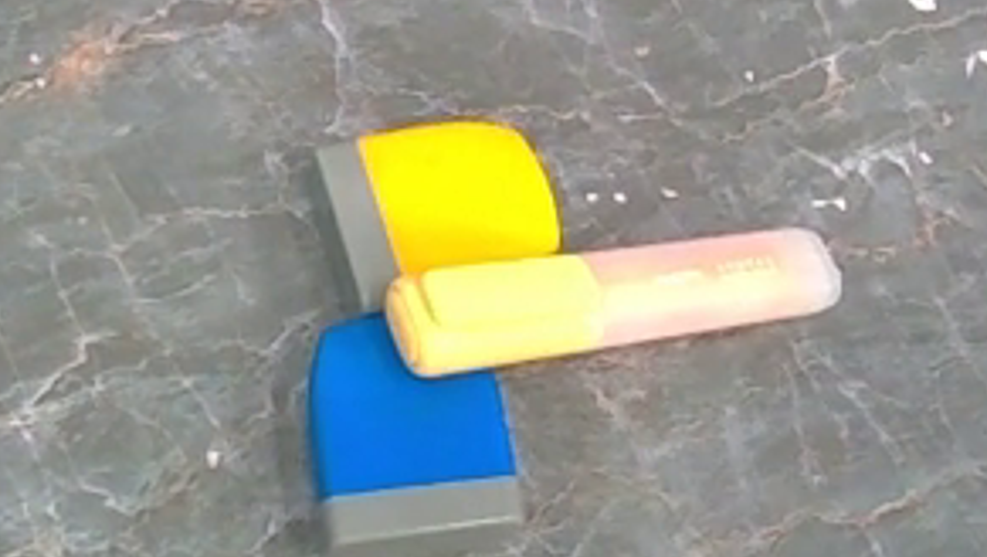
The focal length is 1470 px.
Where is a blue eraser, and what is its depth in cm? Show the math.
Pixel: (412, 446)
Opposite edges: (399, 353), (427, 552)
Apparent size = √((427 - 399)² + (552 - 353)²) = 201 px
True size ≈ 4.4 cm
Depth = focal length × true size / apparent size = 1470 × 4.4 / 201 = 32.2 cm
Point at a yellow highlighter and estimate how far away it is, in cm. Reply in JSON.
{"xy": [483, 317], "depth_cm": 31.4}
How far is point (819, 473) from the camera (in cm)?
36.4
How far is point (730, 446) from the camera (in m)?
0.36
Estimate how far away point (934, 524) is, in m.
0.37
